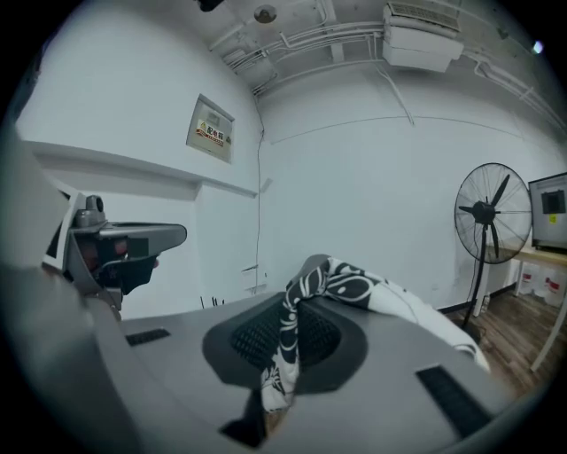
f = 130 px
Query: Camera-to-pixel 229,142 range in mm? Tell me briefly.
Result: Around 1172 millimeters.
Query: What's the distance from my viewpoint to pixel 174,207 in mm? Tell me briefly.
Result: It's roughly 802 millimeters from the lens.
Query: Pixel 292,238 is how far from pixel 174,207 in mm? Tell me briefly.
Result: Looks like 1142 millimeters.
Query: Camera distance of pixel 340,130 in mm? Tell me briefly.
Result: It's about 1237 millimeters away.
Query: Quick one: pixel 292,238 or pixel 229,178, which is farther out from the camera? Tell me briefly.
Result: That would be pixel 292,238.
